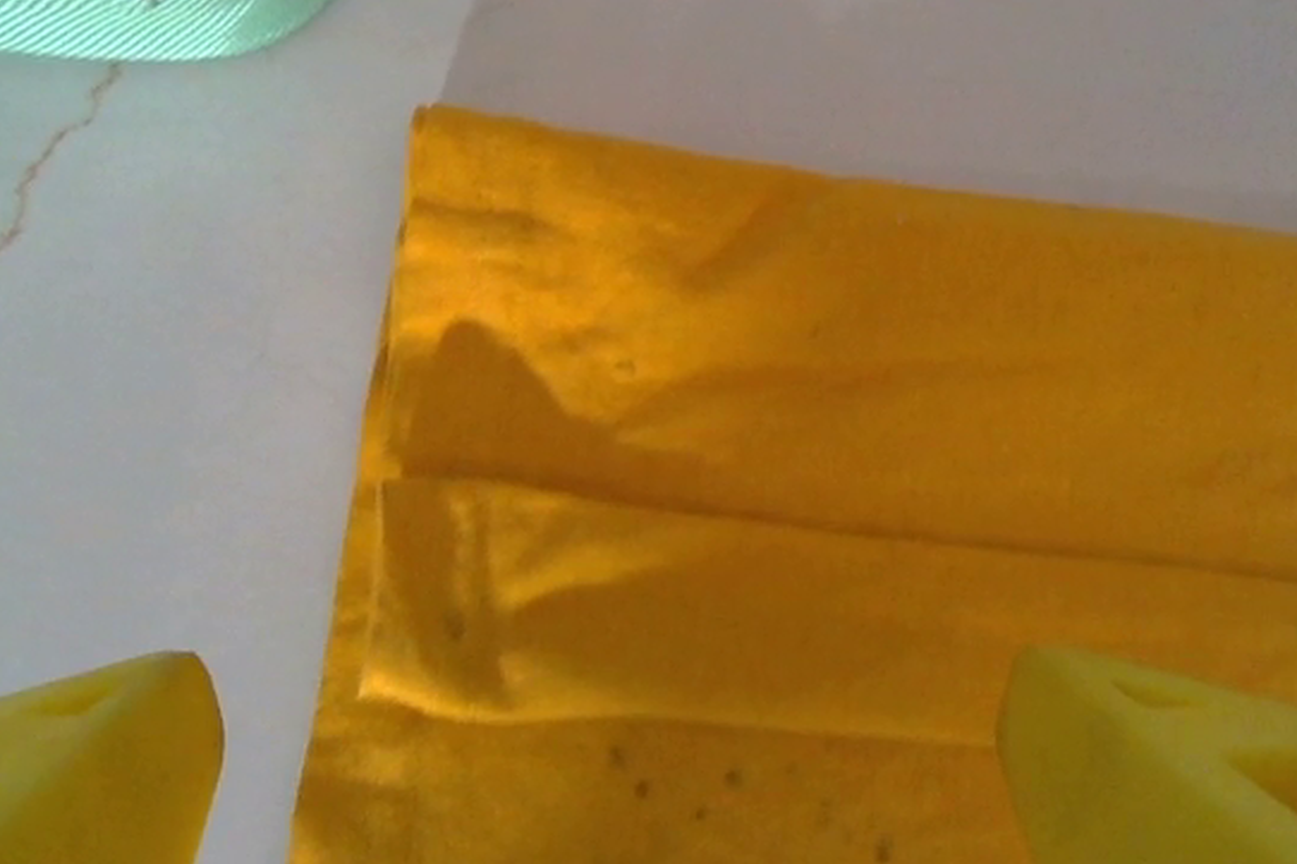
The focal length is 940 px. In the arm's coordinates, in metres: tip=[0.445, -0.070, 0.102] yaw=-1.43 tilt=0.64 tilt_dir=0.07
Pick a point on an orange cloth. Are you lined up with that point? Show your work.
Orange cloth: at (747, 453)
Where the gripper would land if it went straight down: (588, 629)
Error right in the picture ~ 0.030 m
Error up in the picture ~ 0.031 m
Picture right, in the arm's axes = (cos(yaw), sin(yaw)) = (cos(-1.43), sin(-1.43)) = (0.140, -0.990)
Picture up, in the arm's axes = (-sin(yaw), cos(yaw)) = (0.990, 0.140)
Move = error right * picture right + error up * picture up = 0.030 * (0.140, -0.990) + 0.031 * (0.990, 0.140) = (0.035, -0.025) m
New position = tip + move = (0.445, -0.070) + (0.035, -0.025) = (0.480, -0.095) m
Distance to move = sqrt(0.035**2 + (-0.025)**2) = 0.043 m
Lined up (within 0.02 m)? 0.043 >= 0.02, so no
